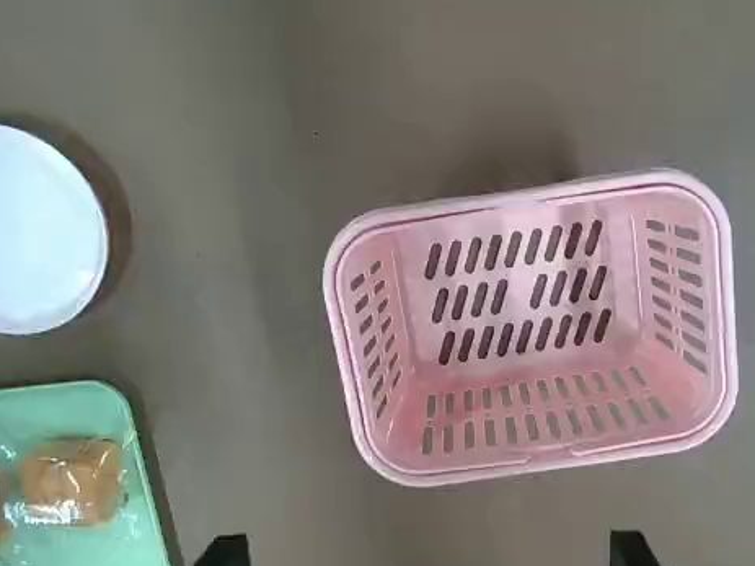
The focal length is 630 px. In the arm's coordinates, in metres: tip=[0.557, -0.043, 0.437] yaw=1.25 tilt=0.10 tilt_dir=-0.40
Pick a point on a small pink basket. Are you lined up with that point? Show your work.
Small pink basket: at (542, 328)
Spot straight below the gripper: (465, 273)
Error right in the picture ≈ 0.071 m
Error up in the picture ≈ -0.052 m
Picture right, in the arm's axes = (cos(yaw), sin(yaw)) = (cos(1.25), sin(1.25)) = (0.315, 0.949)
Picture up, in the arm's axes = (-sin(yaw), cos(yaw)) = (-0.949, 0.315)
Move = error right * picture right + error up * picture up = 0.071 * (0.315, 0.949) + (-0.052) * (-0.949, 0.315) = (0.072, 0.051) m
New position = tip + move = (0.557, -0.043) + (0.072, 0.051) = (0.629, 0.008) m
Distance to move = sqrt(0.072^2 + 0.051^2) = 0.088 m
Lined up (within 0.02 m)? 0.088 >= 0.02, so no
